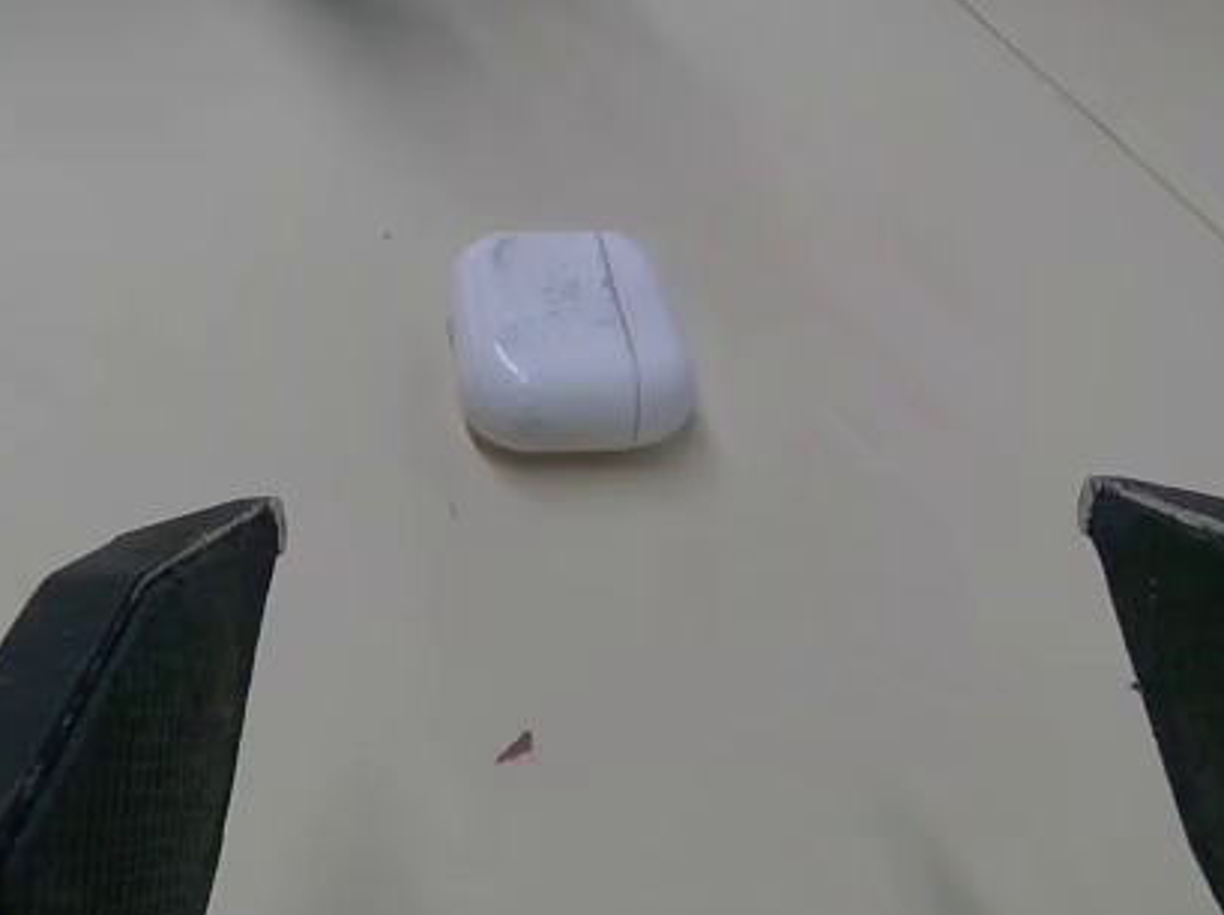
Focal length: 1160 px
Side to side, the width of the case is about 4.4 cm.
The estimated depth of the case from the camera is 22.0 cm.
